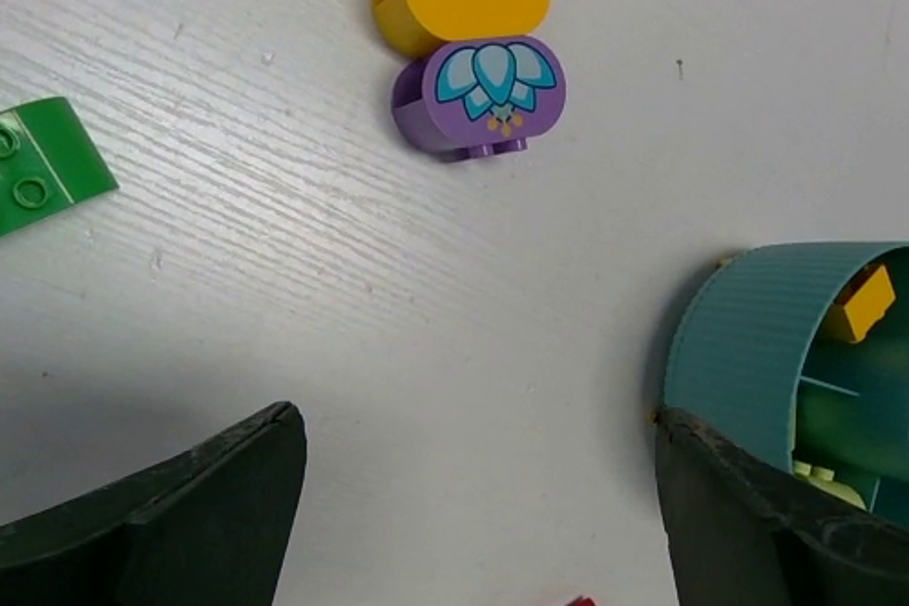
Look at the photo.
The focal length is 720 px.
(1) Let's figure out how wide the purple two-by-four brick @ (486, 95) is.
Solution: 4.2 centimeters
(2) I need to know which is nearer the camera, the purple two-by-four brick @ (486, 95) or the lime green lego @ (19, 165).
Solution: The lime green lego
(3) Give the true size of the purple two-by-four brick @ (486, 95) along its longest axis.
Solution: 6.9 centimeters
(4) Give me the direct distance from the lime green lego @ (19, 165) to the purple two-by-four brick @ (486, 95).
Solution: 15.6 centimeters
